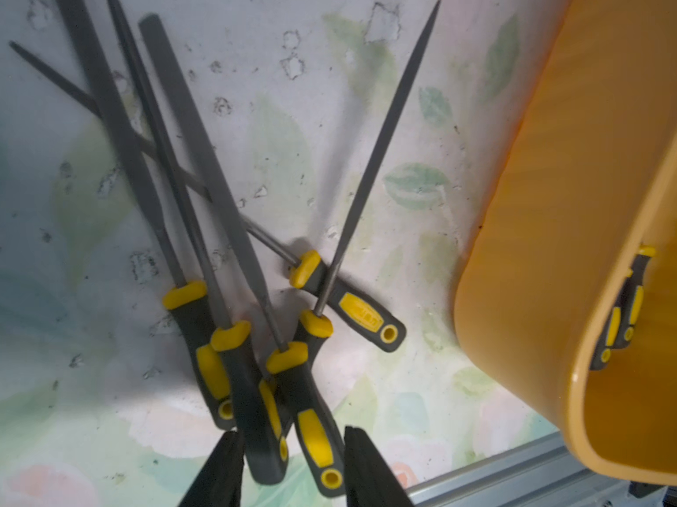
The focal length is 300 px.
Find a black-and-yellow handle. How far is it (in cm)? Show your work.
Location: (186, 301)
Edges: (182, 287), (216, 425)
Size in the image = sqrt((216 - 182)^2 + (425 - 287)^2) = 142 px
Actual size ≈ 5.3 cm
Depth = focal length * actual size / size in the image = 300 * 5.3 / 142 = 11.2 cm
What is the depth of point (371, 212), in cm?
13.2
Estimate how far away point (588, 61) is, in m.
0.120
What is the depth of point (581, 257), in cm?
9.9
